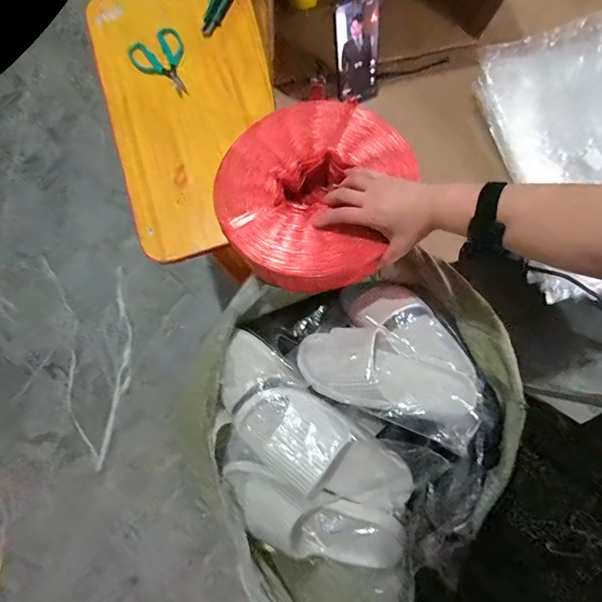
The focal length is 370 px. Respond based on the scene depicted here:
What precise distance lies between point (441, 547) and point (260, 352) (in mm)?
377

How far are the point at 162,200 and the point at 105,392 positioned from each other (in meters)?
0.89

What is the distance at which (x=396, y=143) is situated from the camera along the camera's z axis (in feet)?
1.69

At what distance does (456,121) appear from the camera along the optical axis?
69.3cm

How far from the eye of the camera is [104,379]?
4.158 feet

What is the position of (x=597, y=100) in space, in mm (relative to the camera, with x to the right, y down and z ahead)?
(549, -372, 675)

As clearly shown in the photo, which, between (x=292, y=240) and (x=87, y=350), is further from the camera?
(x=87, y=350)

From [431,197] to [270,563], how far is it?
0.57 m

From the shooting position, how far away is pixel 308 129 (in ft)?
1.79

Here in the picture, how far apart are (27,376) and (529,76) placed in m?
1.66

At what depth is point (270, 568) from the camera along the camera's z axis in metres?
0.55

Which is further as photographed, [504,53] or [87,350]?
[87,350]

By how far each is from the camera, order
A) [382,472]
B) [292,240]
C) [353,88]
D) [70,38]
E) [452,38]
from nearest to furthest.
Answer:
[292,240] < [382,472] < [353,88] < [452,38] < [70,38]

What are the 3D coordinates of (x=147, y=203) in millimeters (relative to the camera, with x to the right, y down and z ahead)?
(-276, -175, 655)

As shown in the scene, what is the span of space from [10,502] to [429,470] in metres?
1.27

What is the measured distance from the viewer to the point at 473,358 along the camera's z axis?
1.868 ft

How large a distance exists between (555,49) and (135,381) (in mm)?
1435

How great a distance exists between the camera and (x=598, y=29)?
0.69 meters

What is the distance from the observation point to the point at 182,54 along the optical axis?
2.351 ft

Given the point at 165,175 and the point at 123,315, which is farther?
the point at 123,315

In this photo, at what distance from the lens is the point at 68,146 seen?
4.678ft

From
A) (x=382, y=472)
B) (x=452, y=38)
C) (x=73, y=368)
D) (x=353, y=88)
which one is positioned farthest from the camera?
(x=73, y=368)

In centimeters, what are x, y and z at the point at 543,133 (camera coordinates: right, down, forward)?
(43.1, -29.8, 64.9)
